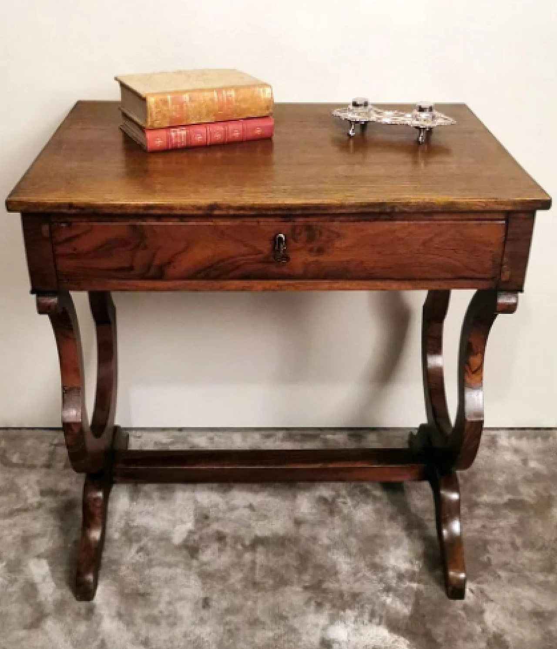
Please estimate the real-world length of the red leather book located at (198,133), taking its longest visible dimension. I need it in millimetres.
219 mm
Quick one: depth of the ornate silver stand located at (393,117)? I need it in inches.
70.6 in
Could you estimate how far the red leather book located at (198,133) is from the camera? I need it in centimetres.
172.3 cm
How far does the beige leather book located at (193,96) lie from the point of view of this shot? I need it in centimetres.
169.7 cm
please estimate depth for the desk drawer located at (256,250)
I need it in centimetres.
161.2 cm
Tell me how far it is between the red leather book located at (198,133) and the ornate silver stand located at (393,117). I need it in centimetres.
30.2 cm
